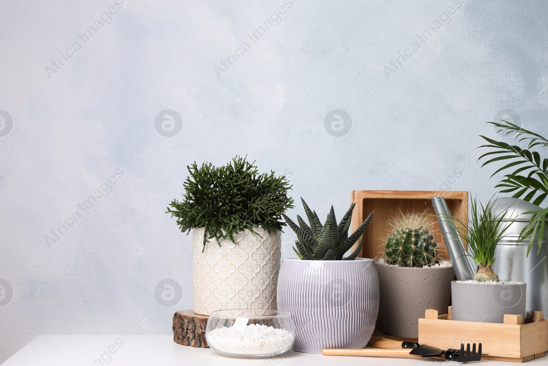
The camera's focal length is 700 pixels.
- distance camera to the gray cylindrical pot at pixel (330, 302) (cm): 95
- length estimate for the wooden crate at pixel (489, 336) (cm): 17
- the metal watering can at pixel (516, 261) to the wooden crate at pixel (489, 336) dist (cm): 13
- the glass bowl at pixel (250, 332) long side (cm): 12
